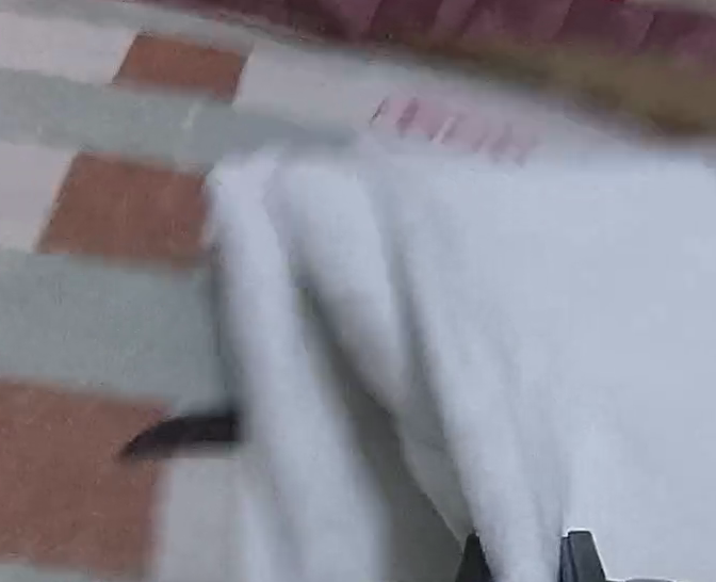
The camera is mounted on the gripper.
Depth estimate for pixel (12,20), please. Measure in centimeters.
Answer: About 43.6 cm.
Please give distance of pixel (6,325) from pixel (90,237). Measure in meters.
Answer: About 0.059 m.
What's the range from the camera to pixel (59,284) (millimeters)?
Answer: About 300 mm.
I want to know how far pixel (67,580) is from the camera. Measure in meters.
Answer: About 0.217 m.
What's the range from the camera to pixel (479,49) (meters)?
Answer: About 0.525 m.
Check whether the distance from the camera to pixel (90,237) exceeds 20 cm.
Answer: Yes.
